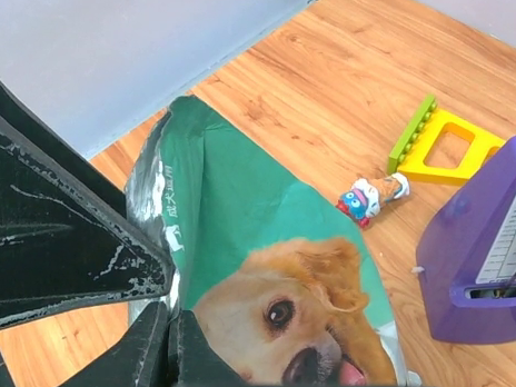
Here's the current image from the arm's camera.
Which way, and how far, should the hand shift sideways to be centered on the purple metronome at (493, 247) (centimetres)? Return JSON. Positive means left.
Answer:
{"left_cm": -22.6}
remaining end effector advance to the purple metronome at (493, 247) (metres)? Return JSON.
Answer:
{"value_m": 0.145}
